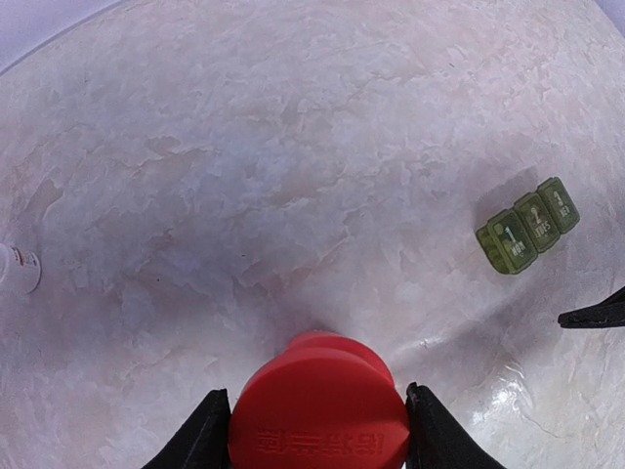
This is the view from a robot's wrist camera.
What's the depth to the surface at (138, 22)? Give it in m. It's about 0.260 m away.
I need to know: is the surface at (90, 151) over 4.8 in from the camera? Yes
